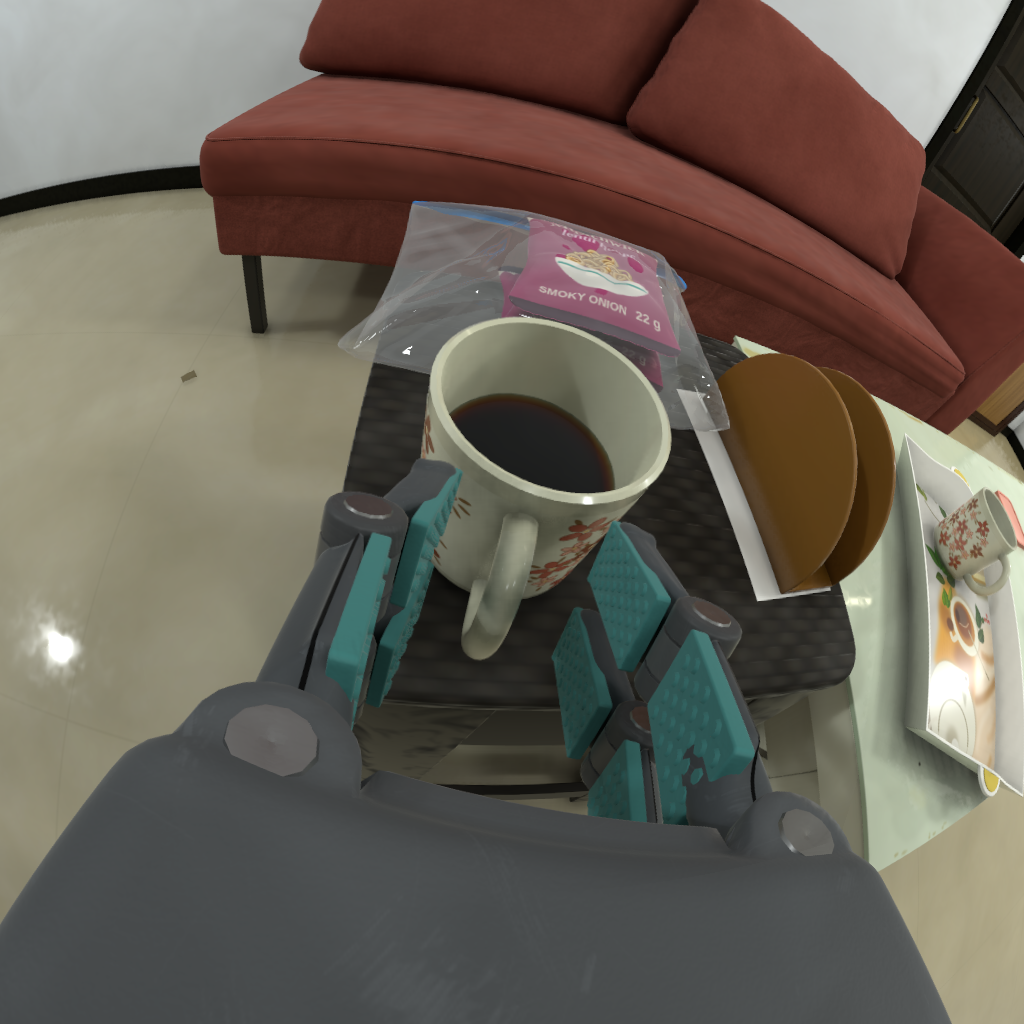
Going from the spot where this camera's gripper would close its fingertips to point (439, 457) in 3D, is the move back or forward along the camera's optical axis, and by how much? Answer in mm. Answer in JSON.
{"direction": "forward", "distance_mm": 28}

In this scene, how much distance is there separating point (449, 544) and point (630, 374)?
98mm

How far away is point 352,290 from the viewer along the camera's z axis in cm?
102.7

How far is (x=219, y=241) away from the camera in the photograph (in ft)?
2.142

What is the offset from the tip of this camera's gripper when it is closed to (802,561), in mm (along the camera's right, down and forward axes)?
(171, 6, 122)

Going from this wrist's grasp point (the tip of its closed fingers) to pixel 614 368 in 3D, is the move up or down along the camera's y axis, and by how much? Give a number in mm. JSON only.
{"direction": "up", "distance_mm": 82}

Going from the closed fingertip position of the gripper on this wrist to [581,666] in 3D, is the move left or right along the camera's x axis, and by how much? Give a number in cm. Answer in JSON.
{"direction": "right", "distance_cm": 1.9}

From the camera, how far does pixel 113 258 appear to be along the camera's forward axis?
3.034 feet

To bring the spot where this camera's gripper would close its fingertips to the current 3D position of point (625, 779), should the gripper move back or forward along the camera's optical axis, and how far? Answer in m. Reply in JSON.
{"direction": "back", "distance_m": 0.043}

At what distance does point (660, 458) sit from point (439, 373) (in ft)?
0.261

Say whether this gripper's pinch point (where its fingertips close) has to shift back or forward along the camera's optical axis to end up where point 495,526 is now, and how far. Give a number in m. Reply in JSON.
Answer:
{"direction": "forward", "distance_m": 0.033}

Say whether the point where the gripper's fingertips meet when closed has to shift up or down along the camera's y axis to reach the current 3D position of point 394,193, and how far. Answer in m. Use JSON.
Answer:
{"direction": "up", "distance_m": 0.516}

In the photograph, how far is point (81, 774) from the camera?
41.3cm

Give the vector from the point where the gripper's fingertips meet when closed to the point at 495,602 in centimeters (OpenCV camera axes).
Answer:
(-0.4, 0.3, 0.8)

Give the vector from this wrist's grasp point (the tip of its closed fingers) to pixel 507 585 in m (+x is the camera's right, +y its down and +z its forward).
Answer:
(-0.001, -0.002, 0.008)

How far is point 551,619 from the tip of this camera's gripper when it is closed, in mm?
101

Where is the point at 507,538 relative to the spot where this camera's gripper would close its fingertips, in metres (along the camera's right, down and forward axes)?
(-0.001, -0.015, 0.014)

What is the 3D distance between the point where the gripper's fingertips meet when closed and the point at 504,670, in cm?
9.0

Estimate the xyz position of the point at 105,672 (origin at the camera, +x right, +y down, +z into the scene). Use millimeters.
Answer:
(-588, 232, 500)

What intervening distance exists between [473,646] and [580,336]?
0.126 metres
